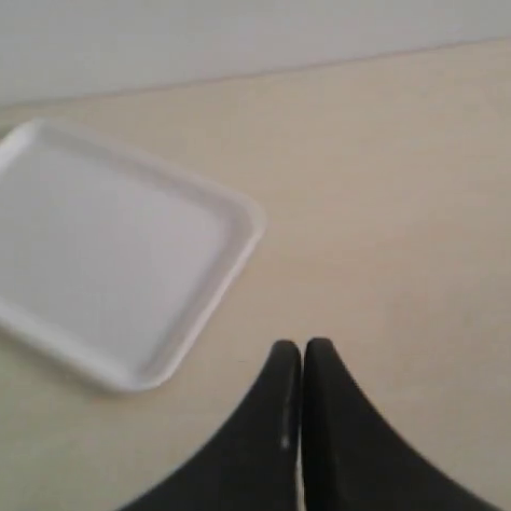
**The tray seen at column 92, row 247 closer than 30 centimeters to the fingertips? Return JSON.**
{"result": false}

